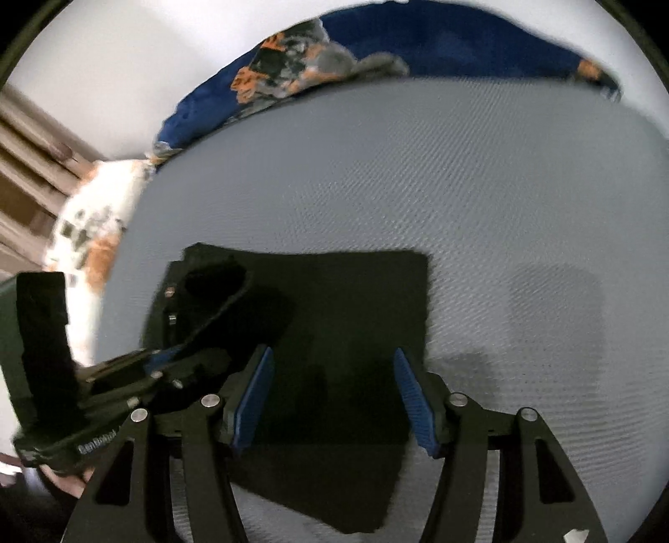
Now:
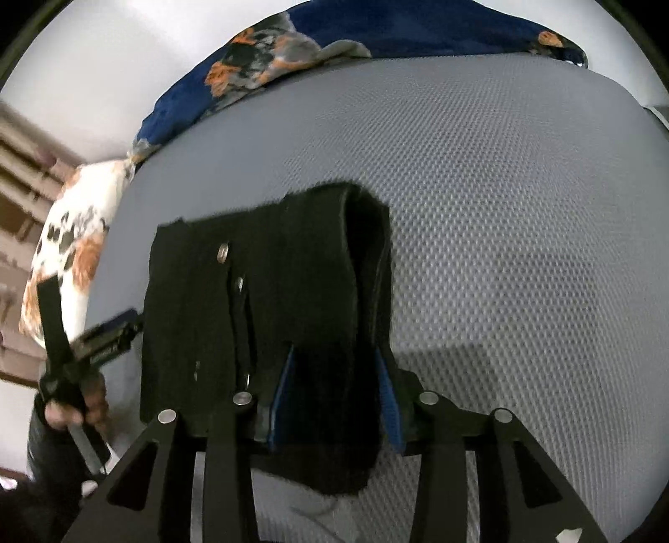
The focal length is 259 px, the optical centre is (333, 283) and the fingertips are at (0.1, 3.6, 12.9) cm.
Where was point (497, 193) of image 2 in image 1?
[517, 214]
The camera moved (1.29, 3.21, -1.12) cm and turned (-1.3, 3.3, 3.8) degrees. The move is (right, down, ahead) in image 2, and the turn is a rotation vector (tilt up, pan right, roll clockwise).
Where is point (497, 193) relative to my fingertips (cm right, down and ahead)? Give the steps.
Same point in image 1: (517, 214)
Lens distortion: too large to triangulate
Estimated depth ≈ 16.2 cm
Right of the camera ≈ 12.7 cm
Down from the camera ≈ -7.0 cm
Offset = (right, down, depth) - fingertips = (12.7, -7.0, 16.2) - (0.1, 3.6, 12.9) = (12.6, -10.6, 3.3) cm
Between the fingers? no
